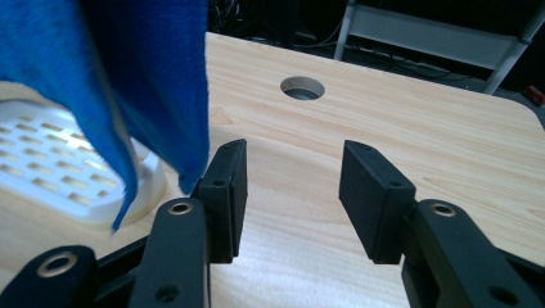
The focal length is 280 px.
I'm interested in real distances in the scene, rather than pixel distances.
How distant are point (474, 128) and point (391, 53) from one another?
1714 mm

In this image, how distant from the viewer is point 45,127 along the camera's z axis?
8.84 inches

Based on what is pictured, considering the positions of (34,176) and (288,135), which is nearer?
(34,176)

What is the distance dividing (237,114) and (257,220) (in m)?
0.118

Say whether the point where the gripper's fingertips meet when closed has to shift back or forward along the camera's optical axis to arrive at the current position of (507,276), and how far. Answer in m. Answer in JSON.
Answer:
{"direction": "back", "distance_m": 0.062}

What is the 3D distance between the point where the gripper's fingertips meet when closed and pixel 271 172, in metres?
0.110

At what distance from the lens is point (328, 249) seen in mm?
179

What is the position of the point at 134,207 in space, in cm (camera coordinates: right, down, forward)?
(-8.7, 3.4, 17.5)

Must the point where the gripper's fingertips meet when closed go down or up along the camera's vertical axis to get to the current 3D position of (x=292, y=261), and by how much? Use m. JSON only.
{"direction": "down", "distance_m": 0.060}

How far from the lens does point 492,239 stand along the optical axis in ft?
0.629

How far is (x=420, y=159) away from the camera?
9.56 inches

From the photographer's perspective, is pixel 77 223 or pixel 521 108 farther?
pixel 521 108

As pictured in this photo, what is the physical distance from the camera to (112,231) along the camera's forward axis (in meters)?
0.174

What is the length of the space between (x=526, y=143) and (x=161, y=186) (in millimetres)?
335

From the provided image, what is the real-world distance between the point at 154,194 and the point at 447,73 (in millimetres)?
1963

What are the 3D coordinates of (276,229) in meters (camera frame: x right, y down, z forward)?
(0.003, 0.050, 0.187)

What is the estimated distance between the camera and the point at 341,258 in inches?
6.89

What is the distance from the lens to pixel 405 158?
0.799ft

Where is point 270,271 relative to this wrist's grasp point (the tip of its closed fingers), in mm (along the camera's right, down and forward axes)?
(-10, 64, 54)

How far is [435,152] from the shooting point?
0.251m

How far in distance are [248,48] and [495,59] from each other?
1400mm

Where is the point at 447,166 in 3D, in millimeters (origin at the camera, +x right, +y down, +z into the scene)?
(152, 11, 240)

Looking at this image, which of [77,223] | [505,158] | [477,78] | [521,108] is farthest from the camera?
[477,78]

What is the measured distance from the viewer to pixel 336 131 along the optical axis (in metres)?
0.263

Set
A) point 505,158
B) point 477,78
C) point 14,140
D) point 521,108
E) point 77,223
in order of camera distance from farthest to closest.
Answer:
point 477,78 → point 521,108 → point 505,158 → point 14,140 → point 77,223

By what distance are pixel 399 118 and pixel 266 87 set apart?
0.468 ft
